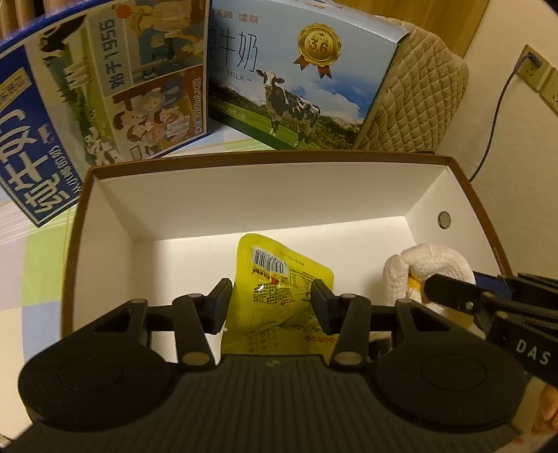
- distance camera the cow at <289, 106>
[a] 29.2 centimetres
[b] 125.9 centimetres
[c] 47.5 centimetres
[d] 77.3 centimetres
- [a]
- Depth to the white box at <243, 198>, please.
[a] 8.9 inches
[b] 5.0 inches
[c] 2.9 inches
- [a]
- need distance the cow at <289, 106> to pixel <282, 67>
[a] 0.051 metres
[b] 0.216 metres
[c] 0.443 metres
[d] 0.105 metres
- [a]
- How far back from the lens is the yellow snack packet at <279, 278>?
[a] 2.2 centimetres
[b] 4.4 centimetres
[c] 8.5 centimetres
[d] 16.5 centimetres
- [d]
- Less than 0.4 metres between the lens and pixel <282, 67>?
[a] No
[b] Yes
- [b]
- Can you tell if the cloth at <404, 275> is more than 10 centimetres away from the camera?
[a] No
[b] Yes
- [b]
